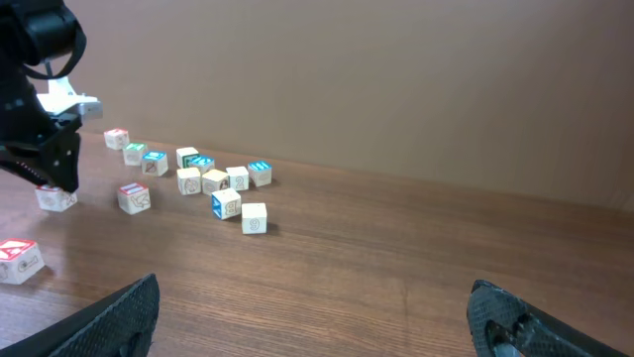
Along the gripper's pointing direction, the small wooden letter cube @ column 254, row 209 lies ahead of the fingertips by 290 millimetres.
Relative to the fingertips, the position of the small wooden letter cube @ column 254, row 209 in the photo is higher.
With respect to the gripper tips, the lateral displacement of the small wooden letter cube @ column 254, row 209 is 79 millimetres to the left.
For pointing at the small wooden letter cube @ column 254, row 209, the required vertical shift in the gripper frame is down.
